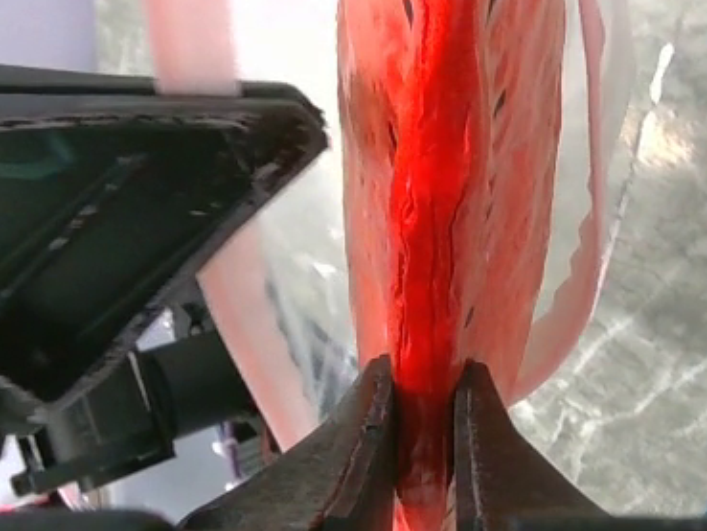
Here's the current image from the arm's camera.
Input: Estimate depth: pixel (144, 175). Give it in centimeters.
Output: The camera is 15.7 centimeters from pixel (144, 175).
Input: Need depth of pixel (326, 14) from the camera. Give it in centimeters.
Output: 37.9 centimeters.
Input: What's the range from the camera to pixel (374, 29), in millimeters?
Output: It's about 112 millimeters away.
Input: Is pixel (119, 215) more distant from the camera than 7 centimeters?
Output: yes
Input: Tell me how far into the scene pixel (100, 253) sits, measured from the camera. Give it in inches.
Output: Roughly 6.4 inches from the viewpoint.
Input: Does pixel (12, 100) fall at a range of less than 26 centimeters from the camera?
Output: yes
